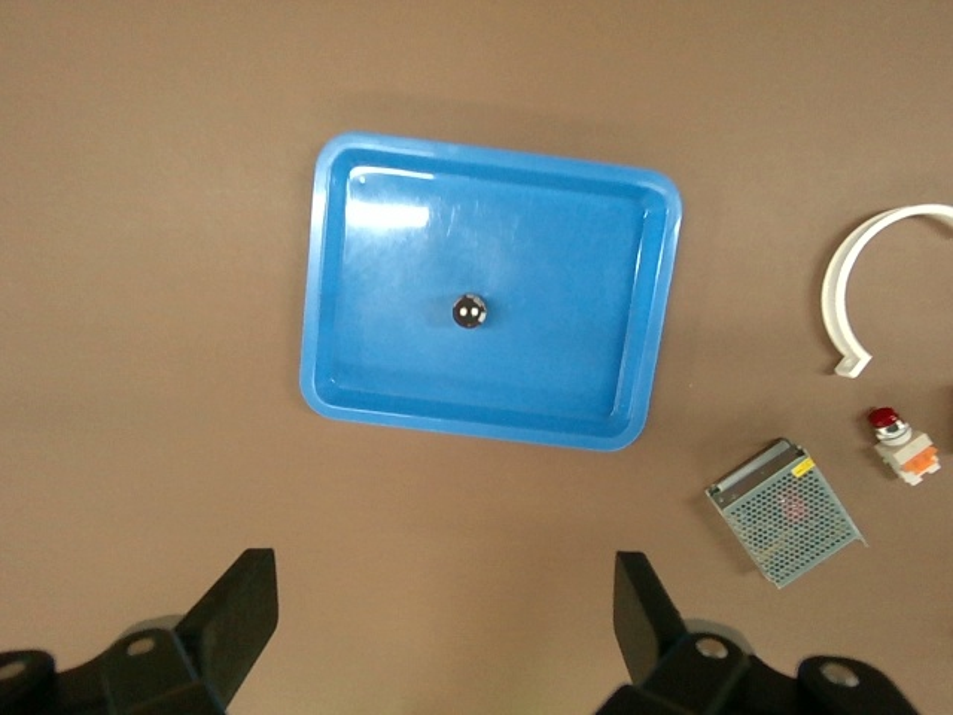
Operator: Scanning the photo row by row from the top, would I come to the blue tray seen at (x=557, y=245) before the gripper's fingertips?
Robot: Yes
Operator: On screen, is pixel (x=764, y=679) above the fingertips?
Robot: No
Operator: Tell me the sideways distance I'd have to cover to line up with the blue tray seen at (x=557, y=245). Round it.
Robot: Right 8 centimeters
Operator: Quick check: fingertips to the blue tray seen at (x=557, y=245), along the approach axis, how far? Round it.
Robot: 41 centimeters
